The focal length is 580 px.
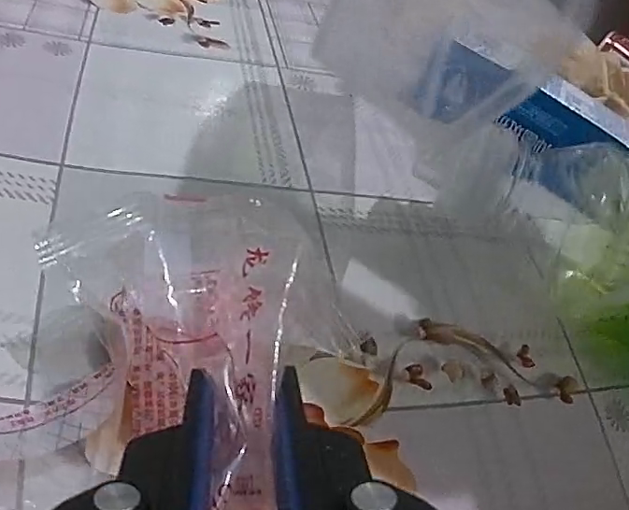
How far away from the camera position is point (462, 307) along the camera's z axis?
21.5 cm

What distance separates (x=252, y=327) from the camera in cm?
14.6

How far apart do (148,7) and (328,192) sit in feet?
0.551

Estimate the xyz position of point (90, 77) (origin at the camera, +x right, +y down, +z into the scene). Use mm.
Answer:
(-101, -82, 240)

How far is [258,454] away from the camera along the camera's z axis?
0.125 metres

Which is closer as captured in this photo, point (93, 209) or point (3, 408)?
point (3, 408)

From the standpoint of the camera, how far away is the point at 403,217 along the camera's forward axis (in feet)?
0.788

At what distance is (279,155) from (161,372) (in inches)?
5.19

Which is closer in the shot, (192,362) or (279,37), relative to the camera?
(192,362)

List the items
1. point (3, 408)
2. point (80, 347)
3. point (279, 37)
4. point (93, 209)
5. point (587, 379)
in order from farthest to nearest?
point (279, 37), point (587, 379), point (93, 209), point (80, 347), point (3, 408)

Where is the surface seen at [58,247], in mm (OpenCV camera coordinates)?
(-83, -2, 174)

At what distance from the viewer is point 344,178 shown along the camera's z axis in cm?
24.5

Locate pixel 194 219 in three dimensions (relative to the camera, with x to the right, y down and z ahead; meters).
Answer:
(-0.035, -0.011, 0.166)

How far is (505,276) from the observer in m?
0.234

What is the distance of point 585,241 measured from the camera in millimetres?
234

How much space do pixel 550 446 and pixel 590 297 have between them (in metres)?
0.078

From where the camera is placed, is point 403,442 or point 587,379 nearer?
point 403,442

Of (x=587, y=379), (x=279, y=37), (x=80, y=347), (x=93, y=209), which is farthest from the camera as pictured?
(x=279, y=37)

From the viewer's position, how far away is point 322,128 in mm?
266

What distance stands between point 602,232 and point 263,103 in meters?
0.165

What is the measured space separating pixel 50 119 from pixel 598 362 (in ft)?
0.812

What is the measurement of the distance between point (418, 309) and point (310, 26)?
0.213 meters

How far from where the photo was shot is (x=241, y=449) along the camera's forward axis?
12.4cm
